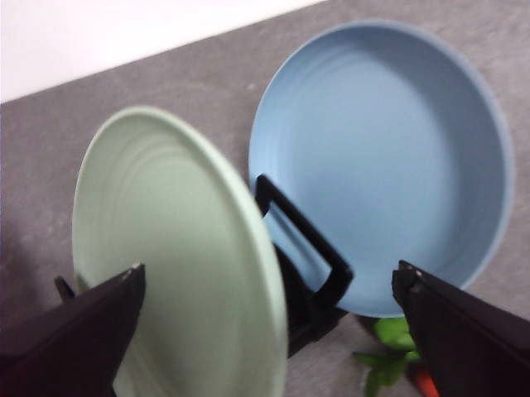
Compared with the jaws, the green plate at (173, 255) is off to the left.
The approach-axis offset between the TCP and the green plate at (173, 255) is 8.0 cm.
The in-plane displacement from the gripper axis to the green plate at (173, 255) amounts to 5.7 cm to the left and 3.7 cm down.
